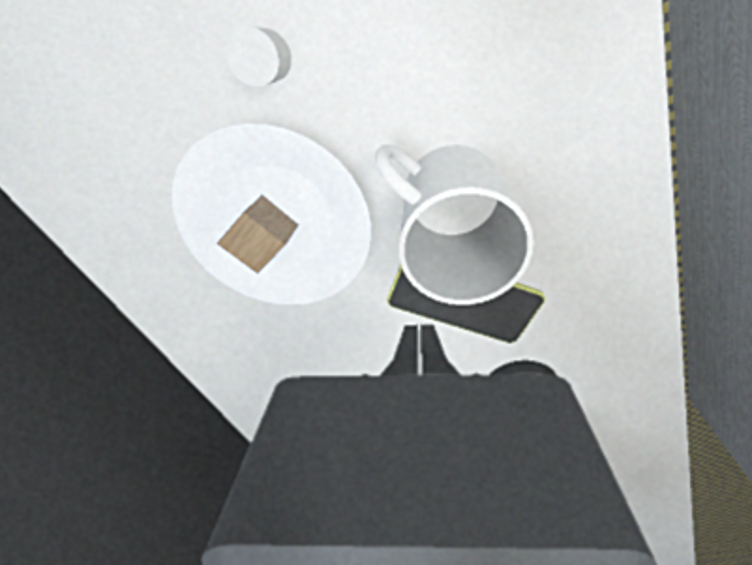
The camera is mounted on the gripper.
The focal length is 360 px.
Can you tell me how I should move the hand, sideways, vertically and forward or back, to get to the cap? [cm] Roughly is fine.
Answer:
11 cm to the left, 11 cm up, 15 cm forward
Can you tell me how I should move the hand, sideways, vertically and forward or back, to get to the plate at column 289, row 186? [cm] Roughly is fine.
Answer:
11 cm to the left, 1 cm up, 18 cm forward
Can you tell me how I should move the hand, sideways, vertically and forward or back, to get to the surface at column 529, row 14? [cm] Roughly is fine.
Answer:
8 cm to the right, 14 cm up, 17 cm forward
